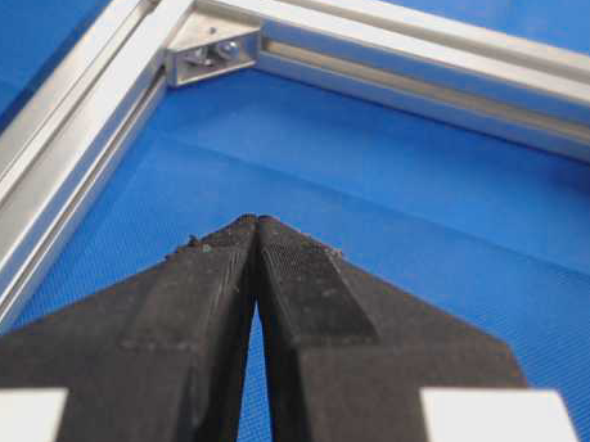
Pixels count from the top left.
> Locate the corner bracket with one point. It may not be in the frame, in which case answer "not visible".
(212, 49)
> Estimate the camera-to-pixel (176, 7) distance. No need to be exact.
~33 cm.
